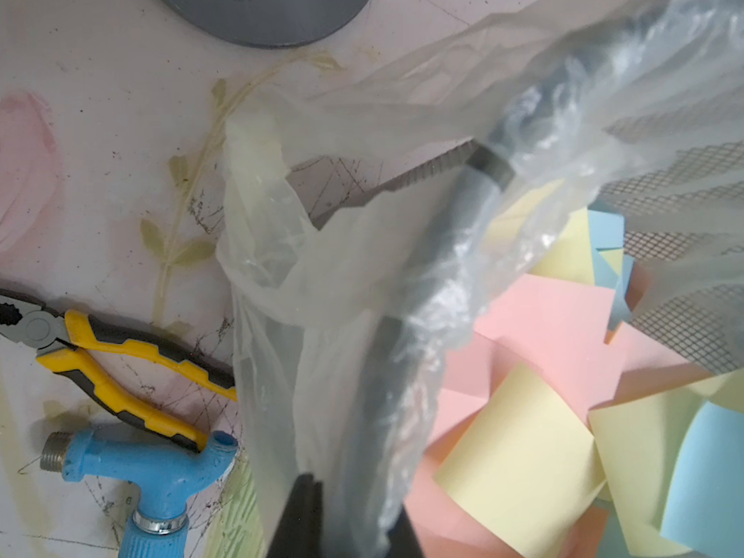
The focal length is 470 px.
* **end effector approach distance the yellow sticky note at (x=521, y=472) (mm):** 73
* **the yellow sticky note at (x=521, y=472) side-to-side offset relative to the gripper (mm; count left as positive):** -76
